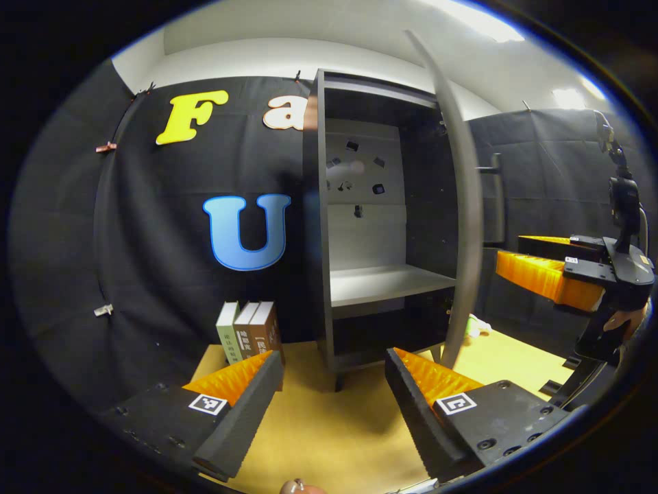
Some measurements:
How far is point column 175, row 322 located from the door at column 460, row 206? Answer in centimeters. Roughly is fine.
roughly 113 cm
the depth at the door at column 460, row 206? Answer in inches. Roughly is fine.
roughly 19 in
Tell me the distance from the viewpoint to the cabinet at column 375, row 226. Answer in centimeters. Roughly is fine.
roughly 76 cm
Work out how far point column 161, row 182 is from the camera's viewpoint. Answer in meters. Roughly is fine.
roughly 0.66 m
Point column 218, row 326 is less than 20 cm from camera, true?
no
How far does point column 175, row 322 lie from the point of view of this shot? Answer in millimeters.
roughly 711 mm
